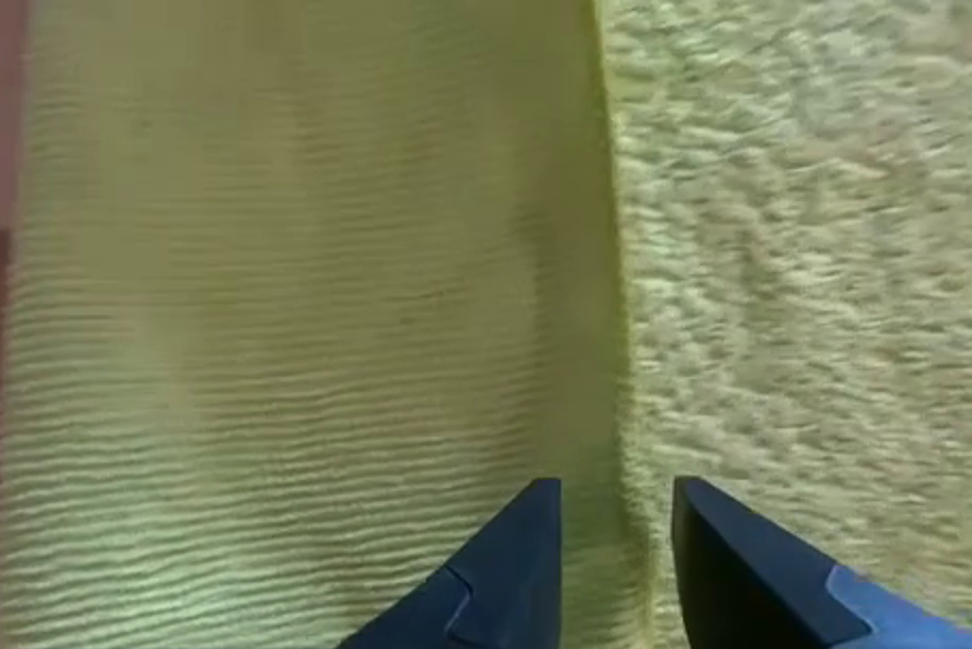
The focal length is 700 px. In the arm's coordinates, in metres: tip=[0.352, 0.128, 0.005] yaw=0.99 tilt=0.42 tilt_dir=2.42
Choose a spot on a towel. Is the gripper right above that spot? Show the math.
Towel: pixel (382, 300)
Where the gripper would land: (610, 497)
Offset right in the picture ≈ -0.040 m
Offset up in the picture ≈ 0.034 m
Picture right, in the arm's axes = (cos(yaw), sin(yaw)) = (cos(0.99), sin(0.99)) = (0.549, 0.836)
Picture up, in the arm's axes = (-sin(yaw), cos(yaw)) = (-0.836, 0.549)
Move = offset right × picture right + offset up × picture up = -0.040 × (0.549, 0.836) + 0.034 × (-0.836, 0.549) = (-0.050, -0.015) m
New position = tip + move = (0.352, 0.128) + (-0.050, -0.015) = (0.302, 0.113) m
Distance to move = √((-0.050)² + (-0.015)²) = 0.052 m
Lined up (within 0.02 m)? 0.052 ≥ 0.02, so no
